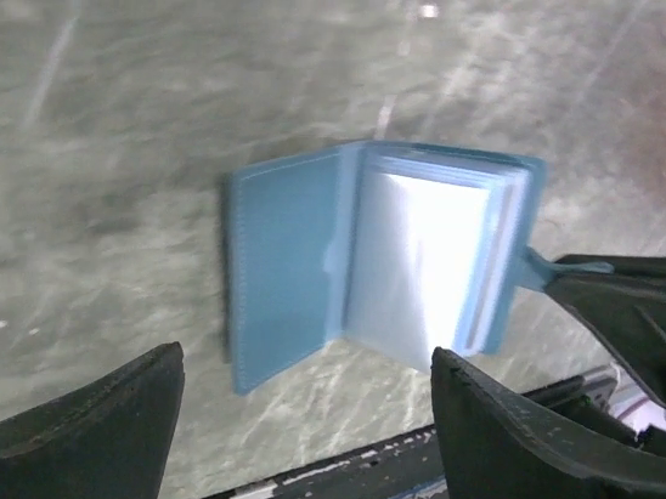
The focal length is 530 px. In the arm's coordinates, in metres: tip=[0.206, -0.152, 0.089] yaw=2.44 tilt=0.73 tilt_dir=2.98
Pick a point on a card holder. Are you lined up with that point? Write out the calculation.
Card holder: pixel (379, 227)
Going straight down, the gripper lands at: (183, 251)
Gap right in the picture: about 0.089 m
Gap up in the picture: about -0.006 m (as if seen from straight overhead; perspective puts the point's pixel above the landing spot)
Picture right, in the arm's axes = (cos(yaw), sin(yaw)) = (cos(2.44), sin(2.44)) = (-0.764, 0.645)
Picture up, in the arm's axes = (-sin(yaw), cos(yaw)) = (-0.645, -0.764)
Move = gap right * picture right + gap up * picture up = 0.089 * (-0.764, 0.645) + (-0.006) * (-0.645, -0.764) = (-0.064, 0.062) m
Goal = tip + move = (0.206, -0.152) + (-0.064, 0.062) = (0.142, -0.090) m
Length of the move = sqrt((-0.064)^2 + 0.062^2) = 0.089 m
Lined up (within 0.02 m)? 0.089 >= 0.02, so no
